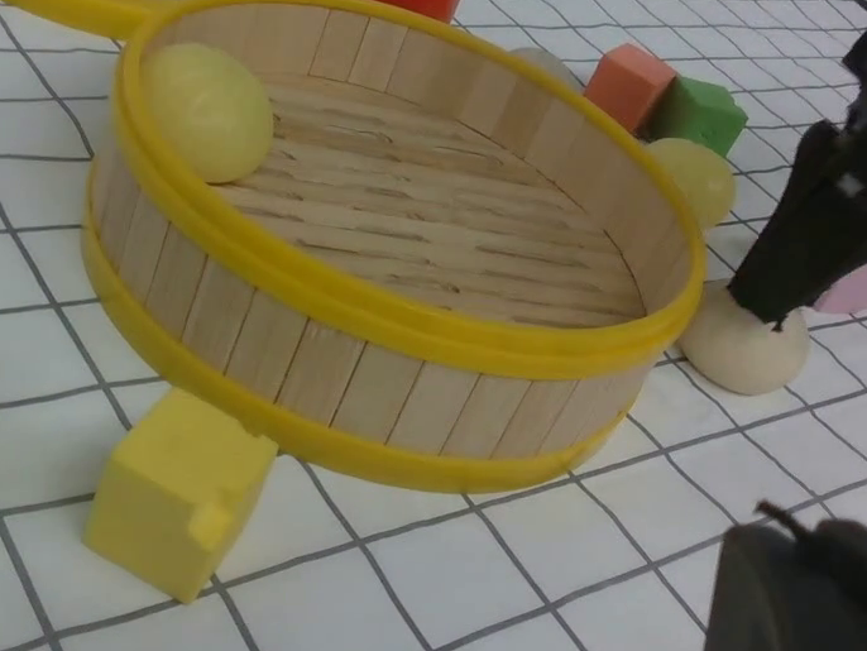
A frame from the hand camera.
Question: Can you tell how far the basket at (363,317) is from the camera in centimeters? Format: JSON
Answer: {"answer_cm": 31.7}

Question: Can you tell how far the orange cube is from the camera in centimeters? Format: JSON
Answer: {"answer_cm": 61.6}

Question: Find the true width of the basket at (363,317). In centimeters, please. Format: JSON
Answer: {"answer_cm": 18.3}

